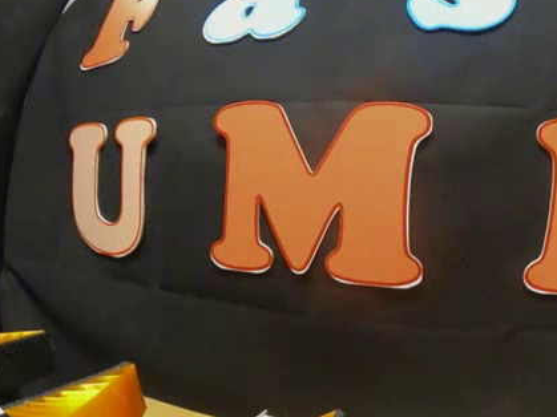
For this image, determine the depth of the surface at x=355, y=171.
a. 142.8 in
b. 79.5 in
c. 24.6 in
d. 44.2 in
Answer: c. 24.6 in
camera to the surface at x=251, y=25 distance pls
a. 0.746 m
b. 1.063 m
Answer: a. 0.746 m
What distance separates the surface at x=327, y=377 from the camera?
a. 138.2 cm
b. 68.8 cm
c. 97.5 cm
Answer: b. 68.8 cm
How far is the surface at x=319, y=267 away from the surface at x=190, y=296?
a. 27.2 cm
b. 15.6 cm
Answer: a. 27.2 cm
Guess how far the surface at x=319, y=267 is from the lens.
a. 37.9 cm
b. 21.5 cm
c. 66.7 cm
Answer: c. 66.7 cm
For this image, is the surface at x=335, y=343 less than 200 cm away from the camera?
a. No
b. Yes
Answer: b. Yes
